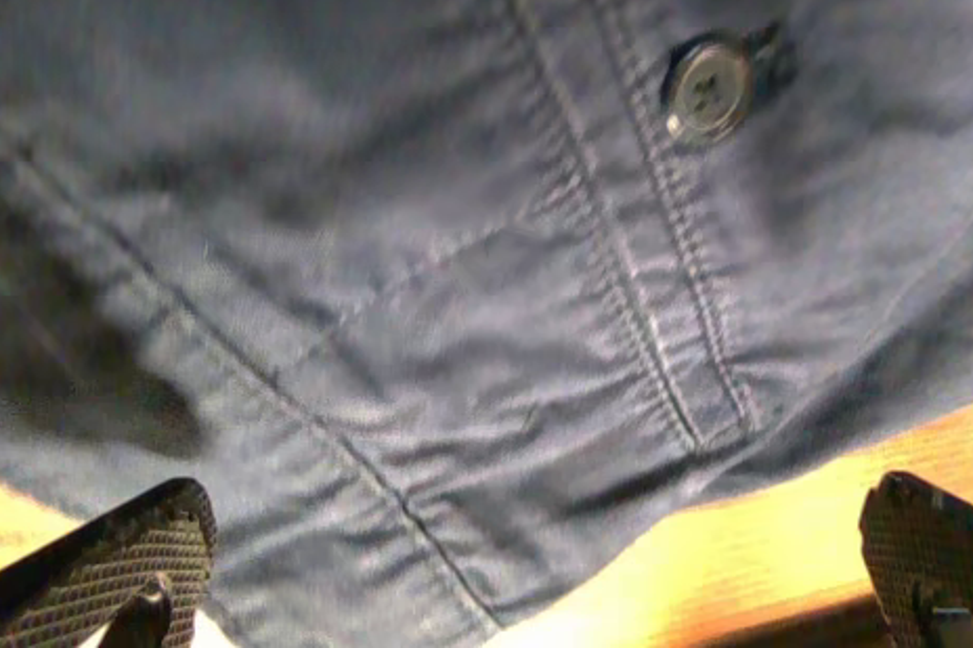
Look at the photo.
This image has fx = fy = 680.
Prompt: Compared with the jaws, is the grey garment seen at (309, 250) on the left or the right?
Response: Left.

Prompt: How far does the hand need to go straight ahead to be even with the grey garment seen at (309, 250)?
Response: ~0.015 metres.

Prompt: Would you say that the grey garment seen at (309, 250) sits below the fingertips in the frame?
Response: No.

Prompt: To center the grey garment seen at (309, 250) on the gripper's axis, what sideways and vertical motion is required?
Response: Left: 0.031 metres / up: 0.033 metres.

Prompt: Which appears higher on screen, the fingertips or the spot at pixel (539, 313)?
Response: The spot at pixel (539, 313).

